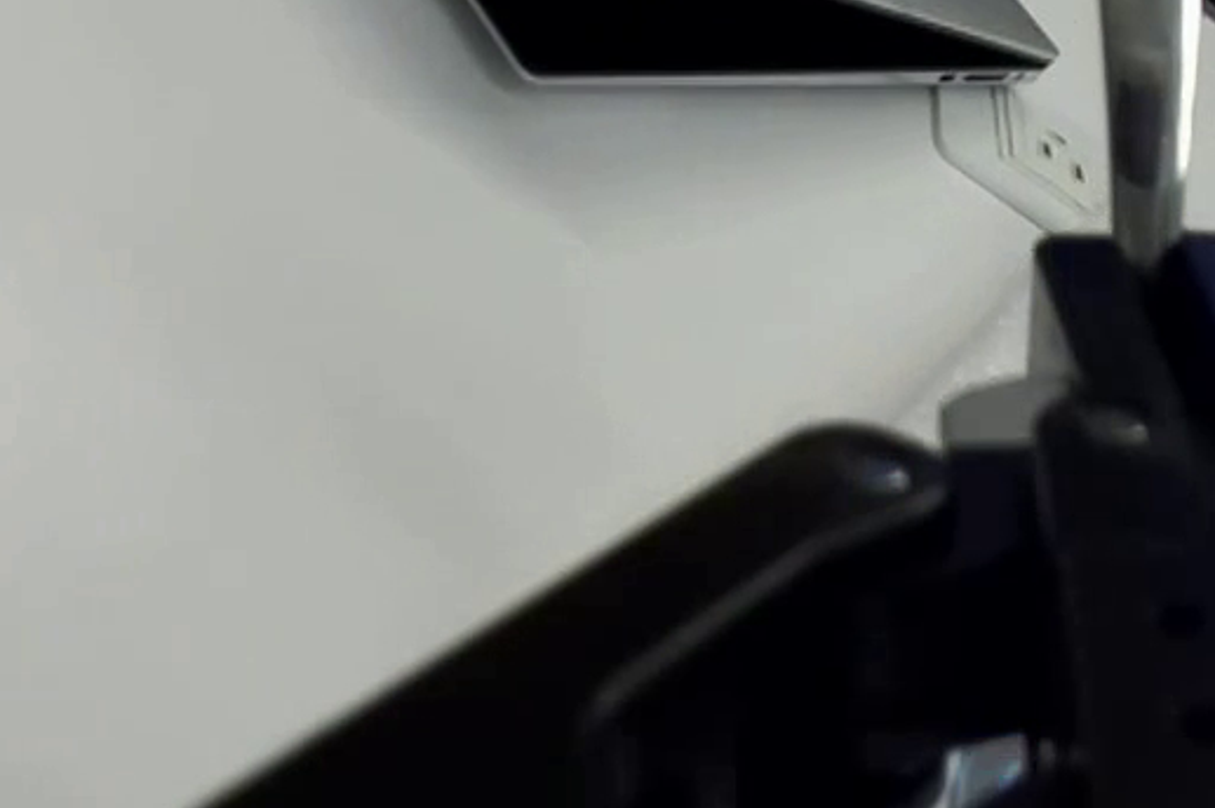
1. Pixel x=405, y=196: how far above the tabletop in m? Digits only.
0.000
